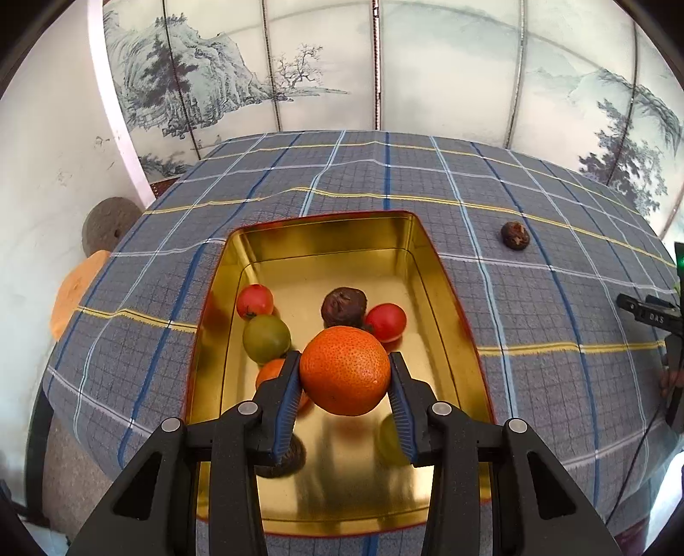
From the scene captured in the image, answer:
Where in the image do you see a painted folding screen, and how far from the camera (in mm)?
[385,64], 605 mm

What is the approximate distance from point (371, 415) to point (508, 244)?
24.3 centimetres

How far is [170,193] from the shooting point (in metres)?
0.410

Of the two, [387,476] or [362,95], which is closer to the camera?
[387,476]

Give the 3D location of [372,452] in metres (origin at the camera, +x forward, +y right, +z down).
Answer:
(0.148, 0.019, 0.107)

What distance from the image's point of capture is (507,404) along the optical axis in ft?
0.516

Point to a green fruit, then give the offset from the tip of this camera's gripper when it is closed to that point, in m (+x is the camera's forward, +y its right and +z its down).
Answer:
[266, 338], offset (0.042, -0.052, -0.001)

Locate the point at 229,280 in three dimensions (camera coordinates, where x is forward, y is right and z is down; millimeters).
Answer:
(214, -99, -8)

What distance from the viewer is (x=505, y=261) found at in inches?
9.86

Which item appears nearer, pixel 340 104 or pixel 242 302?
pixel 242 302

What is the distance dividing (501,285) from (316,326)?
18.4 centimetres

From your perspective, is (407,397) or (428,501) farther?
(428,501)

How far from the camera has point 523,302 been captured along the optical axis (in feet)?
0.706

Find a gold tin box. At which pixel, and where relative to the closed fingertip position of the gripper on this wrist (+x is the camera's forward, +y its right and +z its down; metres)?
(440, 276), offset (0.055, 0.073, -0.045)

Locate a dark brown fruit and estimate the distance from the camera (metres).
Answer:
(344,306), 0.198 metres

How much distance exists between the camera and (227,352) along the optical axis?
7.73 inches

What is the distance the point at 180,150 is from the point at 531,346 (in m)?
1.602

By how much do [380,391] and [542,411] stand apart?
0.162 meters

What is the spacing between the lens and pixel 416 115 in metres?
0.732

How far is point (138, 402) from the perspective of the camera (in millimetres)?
164

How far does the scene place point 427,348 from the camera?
194 millimetres
